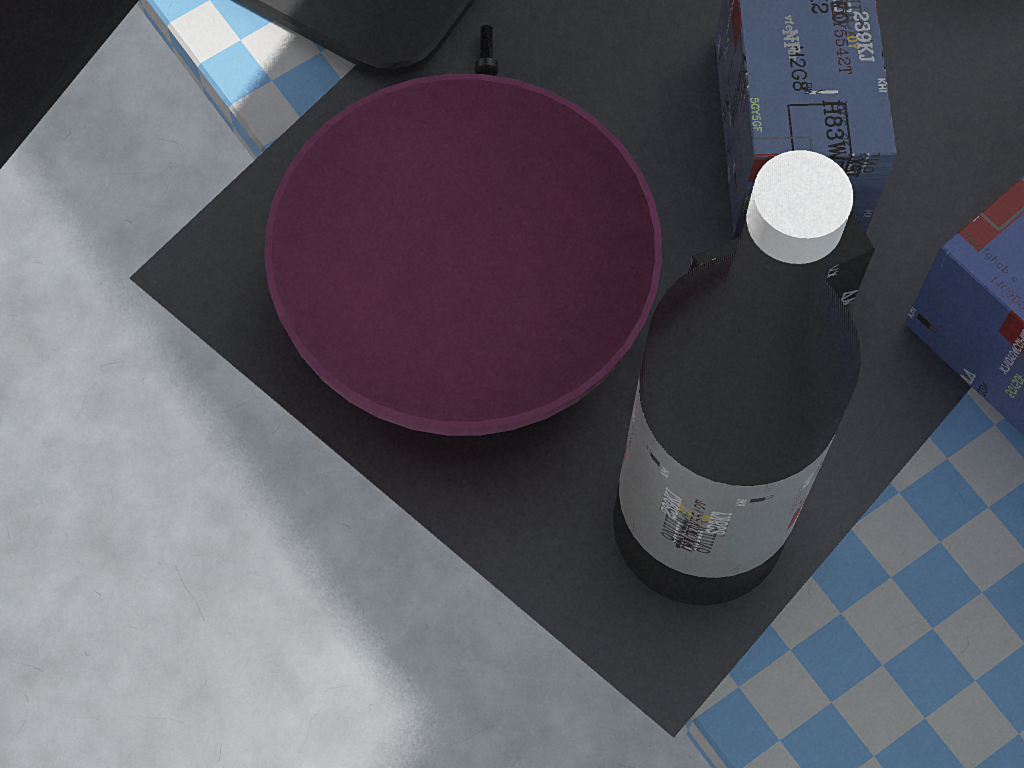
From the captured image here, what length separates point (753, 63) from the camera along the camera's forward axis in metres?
0.877

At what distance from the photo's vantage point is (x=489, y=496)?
2.870 feet

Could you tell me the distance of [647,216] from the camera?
34.08 inches

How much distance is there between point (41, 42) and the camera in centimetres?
78.2

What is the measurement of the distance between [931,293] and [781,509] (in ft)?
0.546

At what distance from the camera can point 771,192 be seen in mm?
595

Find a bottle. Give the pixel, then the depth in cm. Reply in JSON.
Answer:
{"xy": [740, 394], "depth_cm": 66.9}

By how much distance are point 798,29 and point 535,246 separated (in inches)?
6.07

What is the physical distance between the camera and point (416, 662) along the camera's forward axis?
5.151 feet

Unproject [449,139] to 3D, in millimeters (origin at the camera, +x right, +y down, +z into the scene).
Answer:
(-29, -113, 912)

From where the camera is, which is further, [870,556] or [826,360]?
[870,556]

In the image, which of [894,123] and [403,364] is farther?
[894,123]

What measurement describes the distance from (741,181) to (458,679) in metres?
0.758

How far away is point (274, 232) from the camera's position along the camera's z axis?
0.858m

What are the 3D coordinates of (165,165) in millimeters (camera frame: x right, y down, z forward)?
(-305, -192, 1742)

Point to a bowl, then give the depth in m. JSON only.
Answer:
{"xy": [463, 253], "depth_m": 0.917}

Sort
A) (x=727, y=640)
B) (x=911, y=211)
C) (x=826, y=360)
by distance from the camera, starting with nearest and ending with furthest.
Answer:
1. (x=826, y=360)
2. (x=727, y=640)
3. (x=911, y=211)

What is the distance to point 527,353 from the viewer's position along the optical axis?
897mm

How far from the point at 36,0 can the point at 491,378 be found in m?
0.261
